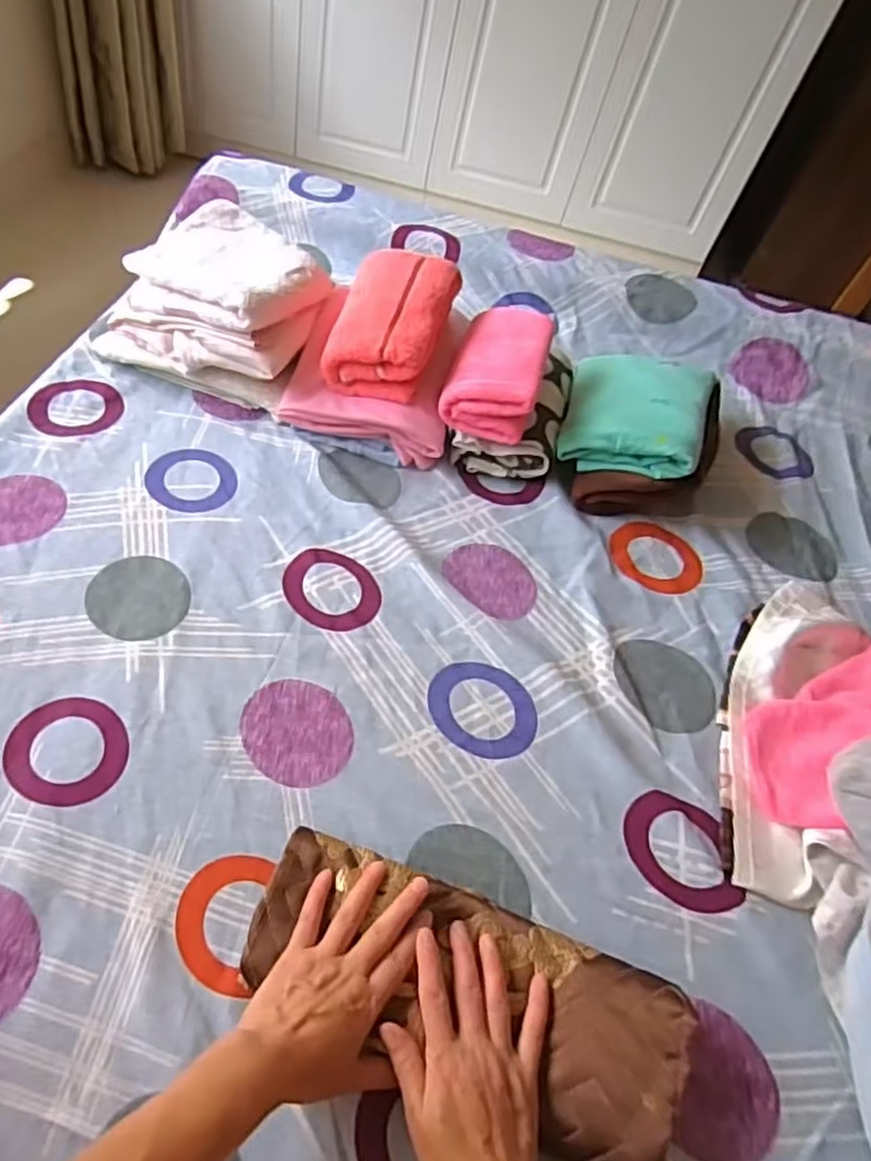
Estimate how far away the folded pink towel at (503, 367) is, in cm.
78.2
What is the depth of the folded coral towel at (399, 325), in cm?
79.2
